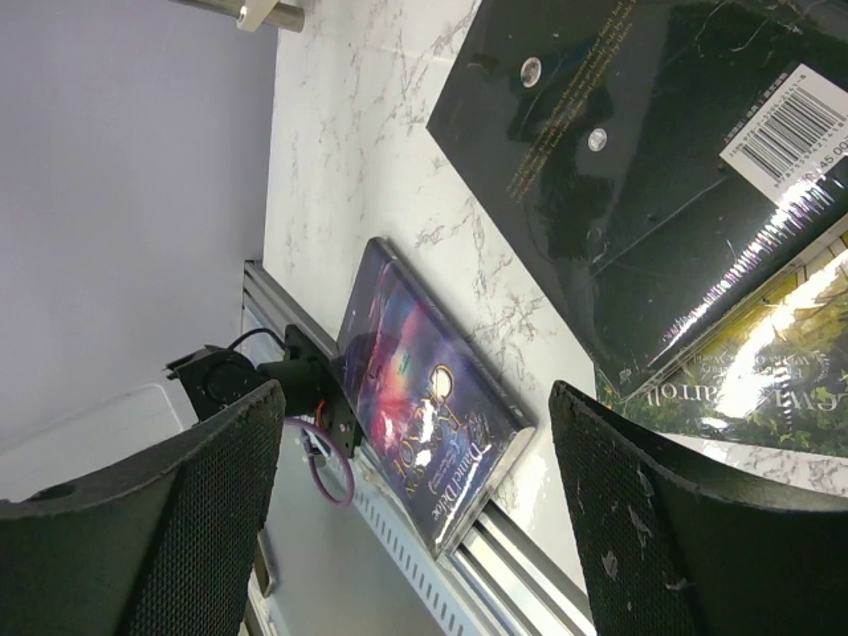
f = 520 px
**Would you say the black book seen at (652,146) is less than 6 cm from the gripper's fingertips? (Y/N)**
N

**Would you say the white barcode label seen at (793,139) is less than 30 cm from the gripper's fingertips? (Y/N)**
Y

